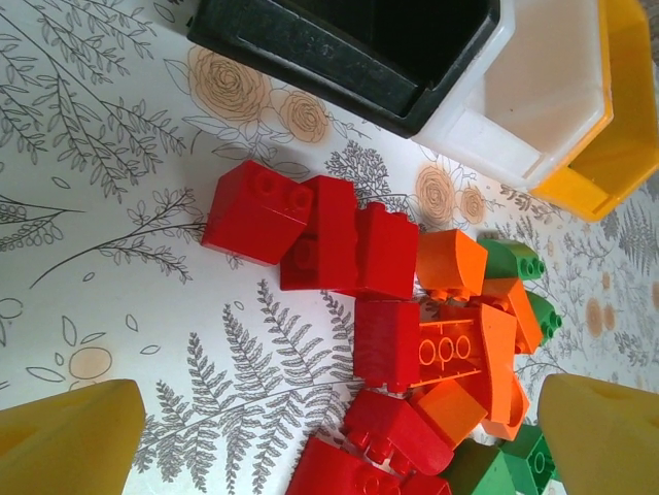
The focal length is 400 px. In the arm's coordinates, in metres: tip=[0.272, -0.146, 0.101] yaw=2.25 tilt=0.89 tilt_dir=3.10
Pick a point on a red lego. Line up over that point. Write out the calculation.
Red lego: at (262, 208)
Going straight down, the gripper lands at: (203, 363)
Offset right in the picture ≈ 0.009 m
Offset up in the picture ≈ 0.059 m
Picture right, in the arm's axes = (cos(yaw), sin(yaw)) = (cos(2.25), sin(2.25)) = (-0.628, 0.778)
Picture up, in the arm's axes = (-sin(yaw), cos(yaw)) = (-0.778, -0.628)
Move = offset right × picture right + offset up × picture up = 0.009 × (-0.628, 0.778) + 0.059 × (-0.778, -0.628) = (-0.052, -0.030) m
Target = tip + move = (0.272, -0.146) + (-0.052, -0.030) = (0.220, -0.176) m
Length of the move = √((-0.052)² + (-0.030)²) = 0.060 m
Lined up to begin with (within 0.02 m)? 0.060 ≥ 0.02, so no
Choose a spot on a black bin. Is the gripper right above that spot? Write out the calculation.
Black bin: at (385, 59)
Going straight down, the gripper lands at: (203, 363)
Offset right in the picture ≈ 0.059 m
Offset up in the picture ≈ 0.131 m
Picture right, in the arm's axes = (cos(yaw), sin(yaw)) = (cos(2.25), sin(2.25)) = (-0.628, 0.778)
Picture up, in the arm's axes = (-sin(yaw), cos(yaw)) = (-0.778, -0.628)
Move = offset right × picture right + offset up × picture up = 0.059 × (-0.628, 0.778) + 0.131 × (-0.778, -0.628) = (-0.139, -0.036) m
Target = tip + move = (0.272, -0.146) + (-0.139, -0.036) = (0.133, -0.182) m
Length of the move = √((-0.139)² + (-0.036)²) = 0.144 m
Lined up (within 0.02 m)? 0.144 ≥ 0.02, so no
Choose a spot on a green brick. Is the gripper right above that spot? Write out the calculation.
Green brick: at (511, 258)
Going straight down, the gripper lands at: (203, 363)
Offset right in the picture ≈ 0.196 m
Offset up in the picture ≈ 0.055 m
Picture right, in the arm's axes = (cos(yaw), sin(yaw)) = (cos(2.25), sin(2.25)) = (-0.628, 0.778)
Picture up, in the arm's axes = (-sin(yaw), cos(yaw)) = (-0.778, -0.628)
Move = offset right × picture right + offset up × picture up = 0.196 × (-0.628, 0.778) + 0.055 × (-0.778, -0.628) = (-0.166, 0.118) m
Target = tip + move = (0.272, -0.146) + (-0.166, 0.118) = (0.106, -0.028) m
Length of the move = √((-0.166)² + 0.118²) = 0.204 m
Lined up (within 0.02 m)? 0.204 ≥ 0.02, so no
